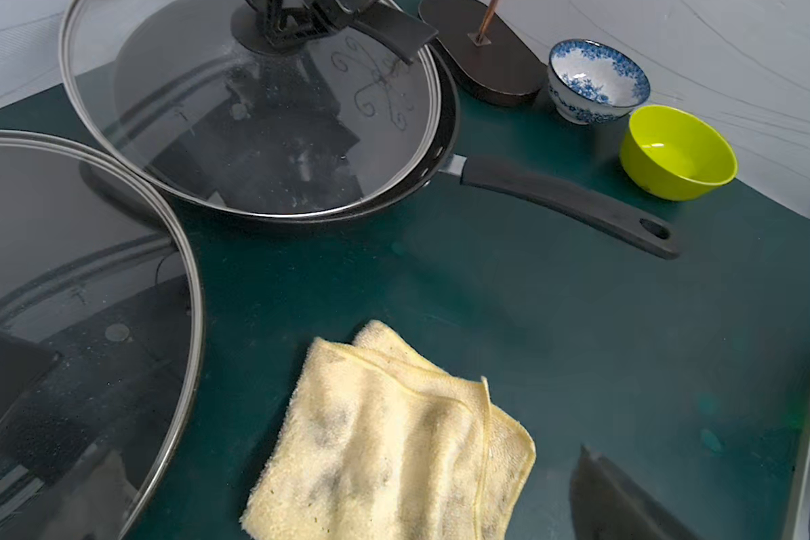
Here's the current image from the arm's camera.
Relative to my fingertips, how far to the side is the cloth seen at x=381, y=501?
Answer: 2.3cm to the right.
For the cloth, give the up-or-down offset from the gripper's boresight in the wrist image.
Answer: 19.5cm down.
